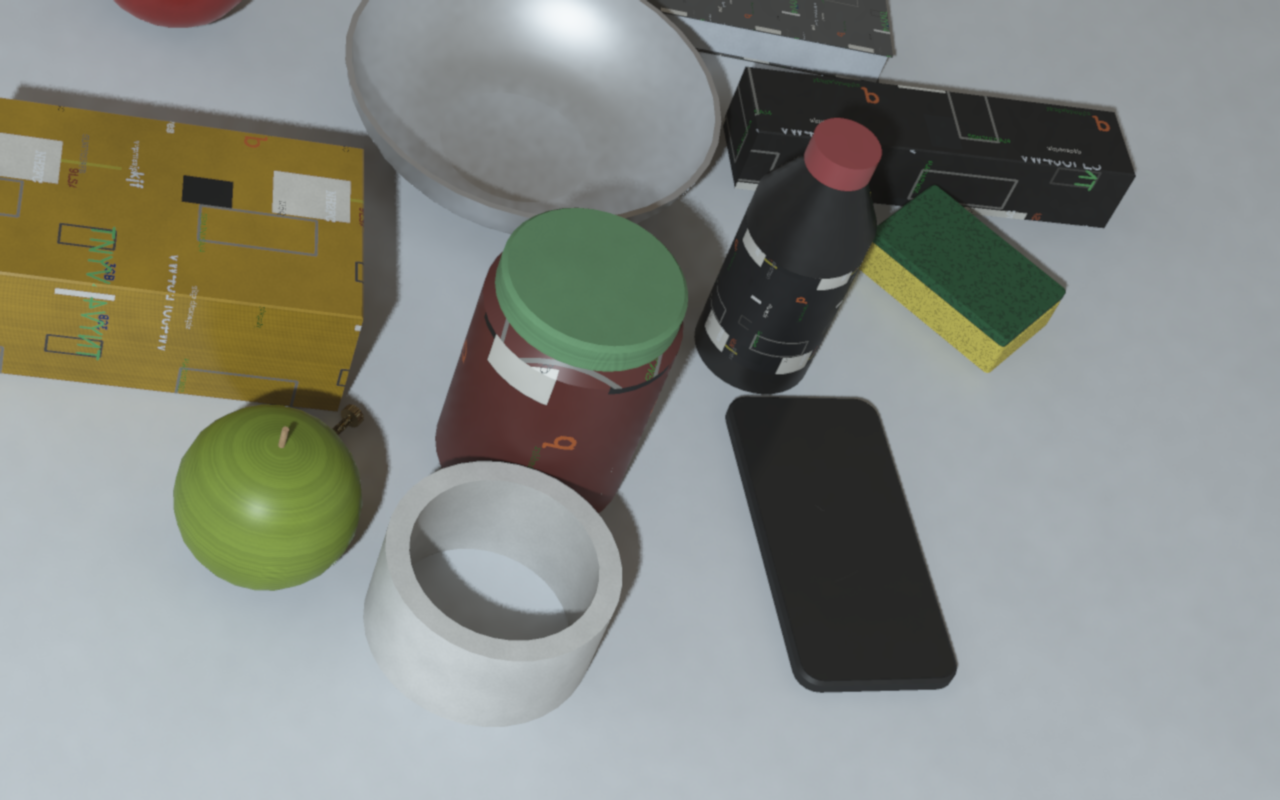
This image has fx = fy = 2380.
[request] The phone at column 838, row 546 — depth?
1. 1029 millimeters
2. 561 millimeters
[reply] 1.
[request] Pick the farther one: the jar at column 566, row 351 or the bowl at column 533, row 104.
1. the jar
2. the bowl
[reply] 2.
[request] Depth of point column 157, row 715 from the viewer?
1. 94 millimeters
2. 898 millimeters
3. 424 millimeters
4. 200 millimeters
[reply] 2.
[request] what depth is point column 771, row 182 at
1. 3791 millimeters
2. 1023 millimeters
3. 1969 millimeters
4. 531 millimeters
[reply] 2.
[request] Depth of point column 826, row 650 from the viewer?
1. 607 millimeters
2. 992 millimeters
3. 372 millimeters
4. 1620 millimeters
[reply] 2.
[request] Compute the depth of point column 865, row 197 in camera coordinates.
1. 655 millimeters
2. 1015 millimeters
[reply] 2.
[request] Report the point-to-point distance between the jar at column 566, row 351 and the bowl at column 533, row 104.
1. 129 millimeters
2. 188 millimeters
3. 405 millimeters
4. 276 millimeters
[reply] 4.
